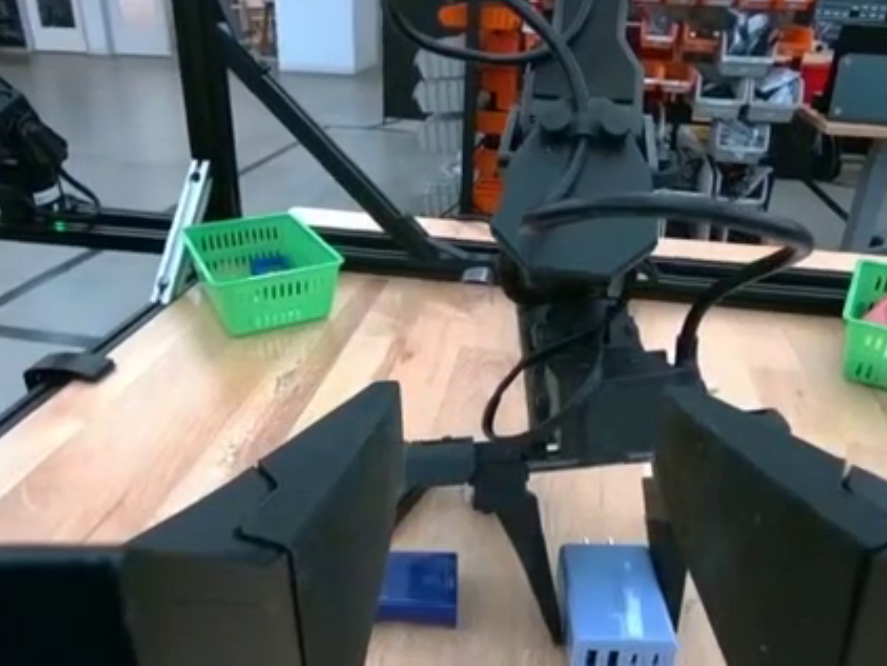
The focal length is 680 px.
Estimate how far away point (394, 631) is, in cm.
32.1
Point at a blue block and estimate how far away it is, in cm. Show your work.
Position in the image: (616, 620)
Edges: (564, 605), (665, 605)
Size in pixels = 665 - 564 = 101 px
Real size ≈ 4.5 cm
Depth = focal length · real size / size in pixels = 680 · 4.5 / 101 = 30.3 cm
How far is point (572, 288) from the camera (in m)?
0.315
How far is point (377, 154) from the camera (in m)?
3.819
